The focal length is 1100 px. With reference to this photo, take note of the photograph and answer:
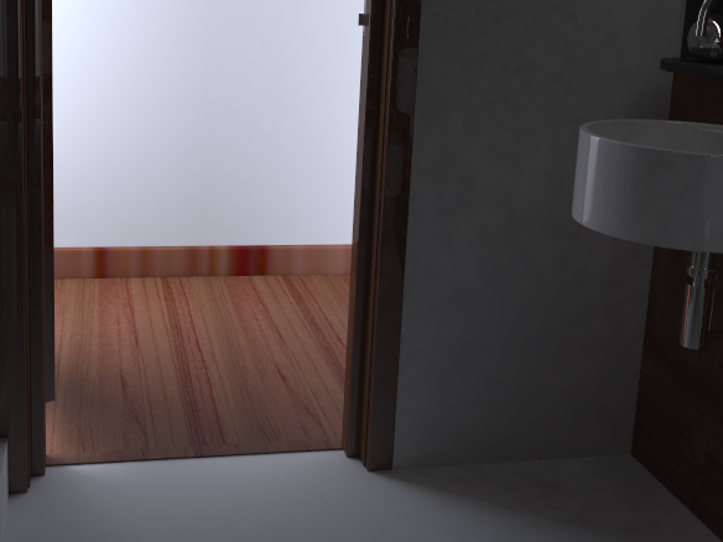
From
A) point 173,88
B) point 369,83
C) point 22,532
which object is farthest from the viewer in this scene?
point 173,88

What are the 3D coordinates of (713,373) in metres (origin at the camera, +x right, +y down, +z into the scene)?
(0.75, 0.22, 2.35)

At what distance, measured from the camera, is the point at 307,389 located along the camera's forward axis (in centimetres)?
301

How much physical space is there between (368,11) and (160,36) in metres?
1.54

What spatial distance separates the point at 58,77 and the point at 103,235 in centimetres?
57

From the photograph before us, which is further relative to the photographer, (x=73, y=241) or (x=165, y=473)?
(x=73, y=241)

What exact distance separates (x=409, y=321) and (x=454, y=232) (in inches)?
8.9

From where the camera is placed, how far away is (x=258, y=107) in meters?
3.86

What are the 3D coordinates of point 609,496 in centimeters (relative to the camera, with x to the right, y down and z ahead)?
(56, 51, 251)

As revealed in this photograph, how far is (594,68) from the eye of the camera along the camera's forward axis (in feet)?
7.93

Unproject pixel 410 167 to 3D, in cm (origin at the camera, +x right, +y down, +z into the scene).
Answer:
(11, -23, 238)

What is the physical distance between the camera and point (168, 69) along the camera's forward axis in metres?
3.75

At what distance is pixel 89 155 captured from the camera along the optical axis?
377 centimetres

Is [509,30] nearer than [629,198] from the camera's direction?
No

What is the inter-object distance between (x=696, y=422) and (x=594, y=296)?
36 cm

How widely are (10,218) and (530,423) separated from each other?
4.18ft

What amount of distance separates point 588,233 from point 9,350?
1298mm

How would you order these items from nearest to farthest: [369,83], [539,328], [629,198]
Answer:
[629,198] → [369,83] → [539,328]

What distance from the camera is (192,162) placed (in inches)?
152

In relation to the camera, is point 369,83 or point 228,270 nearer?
point 369,83

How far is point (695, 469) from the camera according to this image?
2432 mm

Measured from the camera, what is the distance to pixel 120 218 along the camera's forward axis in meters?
3.86

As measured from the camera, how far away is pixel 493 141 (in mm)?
2409
